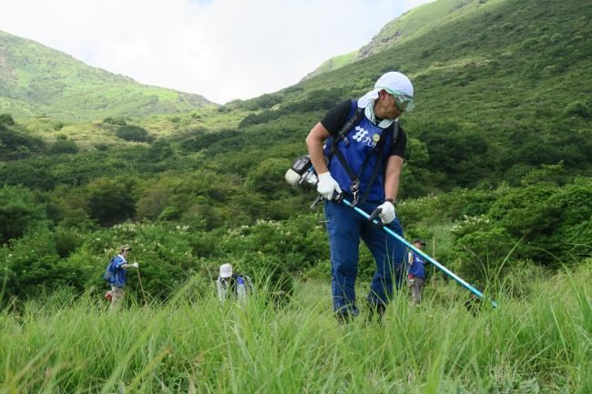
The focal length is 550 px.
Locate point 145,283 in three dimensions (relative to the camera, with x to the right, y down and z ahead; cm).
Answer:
(-287, 165, 1051)

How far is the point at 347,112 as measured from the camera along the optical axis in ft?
12.0

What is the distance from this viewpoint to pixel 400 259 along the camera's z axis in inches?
139

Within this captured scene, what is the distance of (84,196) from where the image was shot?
31156mm

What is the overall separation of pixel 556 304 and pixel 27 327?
2.34 metres

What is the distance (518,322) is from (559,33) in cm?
6855

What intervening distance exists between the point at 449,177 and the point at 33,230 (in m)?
23.9

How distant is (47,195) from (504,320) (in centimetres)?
2983

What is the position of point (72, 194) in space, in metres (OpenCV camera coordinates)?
(-12.87, -0.16, 31.75)

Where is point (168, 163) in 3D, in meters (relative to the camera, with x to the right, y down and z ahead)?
(-11.31, -3.00, 49.09)

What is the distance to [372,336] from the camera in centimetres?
217

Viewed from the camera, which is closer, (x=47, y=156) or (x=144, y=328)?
(x=144, y=328)

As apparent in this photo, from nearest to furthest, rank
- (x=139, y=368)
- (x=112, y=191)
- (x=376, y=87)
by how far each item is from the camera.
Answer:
1. (x=139, y=368)
2. (x=376, y=87)
3. (x=112, y=191)

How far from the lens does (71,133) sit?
7444cm

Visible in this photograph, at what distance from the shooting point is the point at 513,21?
255 ft

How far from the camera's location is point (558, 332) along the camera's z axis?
2.08 metres

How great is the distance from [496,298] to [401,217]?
18.0 meters

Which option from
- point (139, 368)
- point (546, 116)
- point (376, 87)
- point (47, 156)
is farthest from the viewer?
point (47, 156)

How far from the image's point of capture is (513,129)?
38.2 meters

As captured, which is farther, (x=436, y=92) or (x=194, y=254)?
(x=436, y=92)

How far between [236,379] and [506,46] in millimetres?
75788

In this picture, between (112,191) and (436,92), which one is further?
(436,92)

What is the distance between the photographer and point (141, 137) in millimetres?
77938
